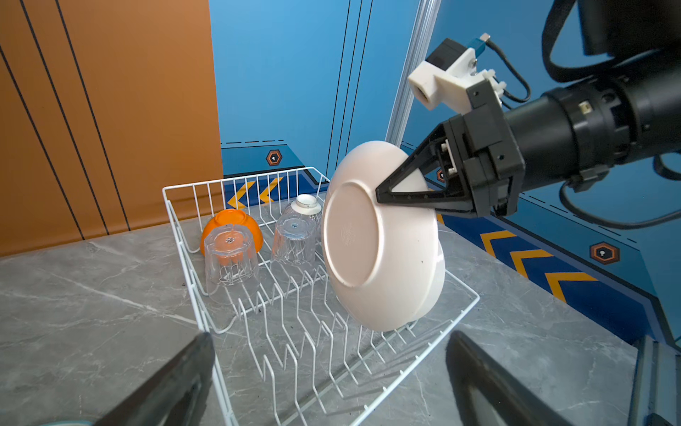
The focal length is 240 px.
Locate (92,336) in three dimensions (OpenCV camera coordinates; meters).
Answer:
(-0.328, 0.162, 0.325)

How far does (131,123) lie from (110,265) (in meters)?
0.245

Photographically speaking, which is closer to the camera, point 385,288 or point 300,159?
point 385,288

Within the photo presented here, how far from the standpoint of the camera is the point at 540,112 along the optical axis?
155mm

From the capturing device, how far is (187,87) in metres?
0.472

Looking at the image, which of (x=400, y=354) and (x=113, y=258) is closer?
(x=400, y=354)

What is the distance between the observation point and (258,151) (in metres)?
0.622

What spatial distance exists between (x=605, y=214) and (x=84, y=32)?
39.42 inches

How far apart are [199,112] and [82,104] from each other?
0.176m

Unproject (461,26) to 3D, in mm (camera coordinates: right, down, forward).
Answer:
(360, -471, 658)

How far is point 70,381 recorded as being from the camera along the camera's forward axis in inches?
11.15

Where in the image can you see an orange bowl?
[232, 221]

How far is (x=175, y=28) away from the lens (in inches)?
16.66

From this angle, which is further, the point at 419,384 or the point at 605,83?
the point at 419,384

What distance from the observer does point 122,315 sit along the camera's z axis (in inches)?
13.96

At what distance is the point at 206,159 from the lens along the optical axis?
55.4 cm

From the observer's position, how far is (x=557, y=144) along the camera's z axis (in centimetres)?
14.8

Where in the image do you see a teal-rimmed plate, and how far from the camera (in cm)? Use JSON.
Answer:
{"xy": [383, 236], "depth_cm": 22.7}
